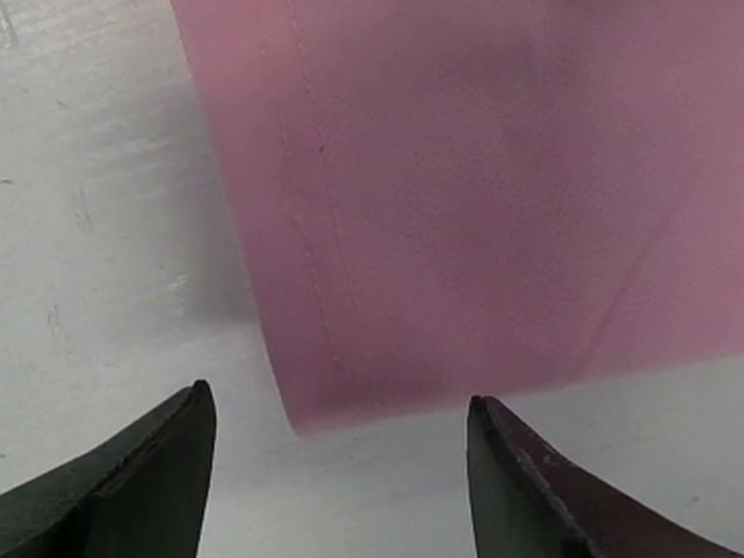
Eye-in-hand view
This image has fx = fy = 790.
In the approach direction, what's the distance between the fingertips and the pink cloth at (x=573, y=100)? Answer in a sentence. Depth-wise, along the approach, the pink cloth at (x=573, y=100) lies in front of the fingers by 4.7 cm.
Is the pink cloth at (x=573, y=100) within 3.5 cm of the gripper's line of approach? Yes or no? no
